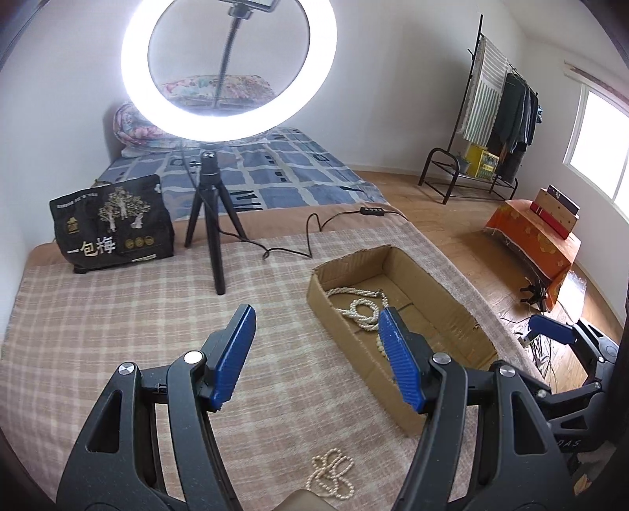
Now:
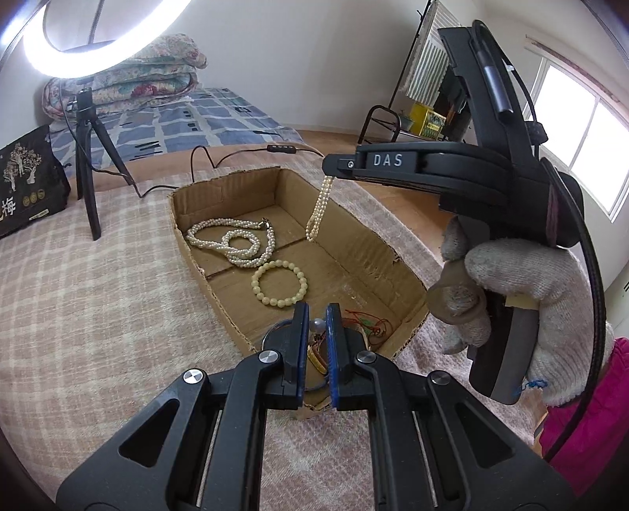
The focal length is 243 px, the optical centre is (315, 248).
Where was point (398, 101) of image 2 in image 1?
[455, 143]
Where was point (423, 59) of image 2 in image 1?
[477, 101]
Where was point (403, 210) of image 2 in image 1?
[462, 256]
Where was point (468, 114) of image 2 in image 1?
[520, 153]
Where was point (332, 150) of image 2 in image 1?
[395, 194]
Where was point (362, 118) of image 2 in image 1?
[422, 160]
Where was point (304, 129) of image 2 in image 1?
[367, 171]
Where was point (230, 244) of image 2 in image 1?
[357, 311]
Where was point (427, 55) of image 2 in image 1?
[481, 95]
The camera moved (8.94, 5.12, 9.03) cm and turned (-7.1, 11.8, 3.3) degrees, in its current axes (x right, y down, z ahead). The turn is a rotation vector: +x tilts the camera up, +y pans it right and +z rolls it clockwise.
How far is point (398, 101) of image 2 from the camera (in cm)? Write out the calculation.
In image 1: (455, 143)
Lens distortion: too large to triangulate
Depth by eye ≈ 180.2 cm
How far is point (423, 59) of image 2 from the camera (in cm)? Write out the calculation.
In image 1: (477, 101)
Lens distortion: too large to triangulate
Depth by eye ≈ 128.0 cm
